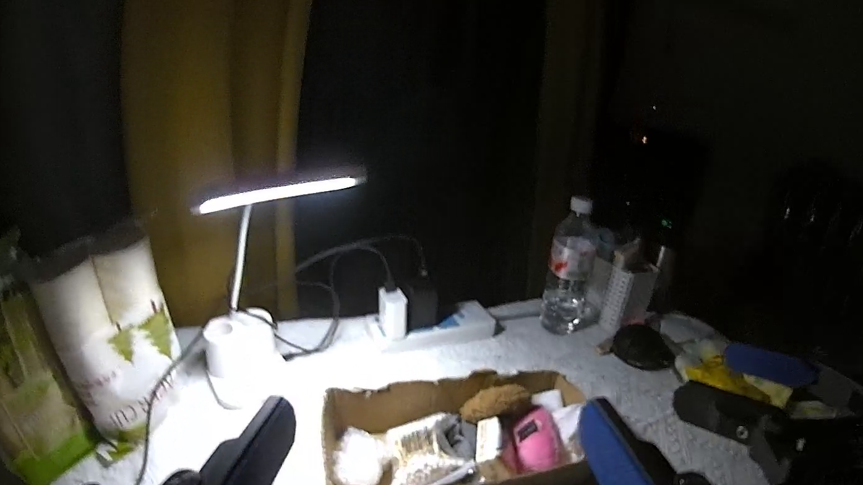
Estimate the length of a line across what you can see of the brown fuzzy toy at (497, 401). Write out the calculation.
Real size ≈ 7.5 cm
Edge pixels: (460, 411), (529, 394)
Apparent size = √((529 - 460)² + (411 - 394)²) = 71 px
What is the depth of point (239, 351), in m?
0.414
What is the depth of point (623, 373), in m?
0.521
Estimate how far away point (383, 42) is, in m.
0.589
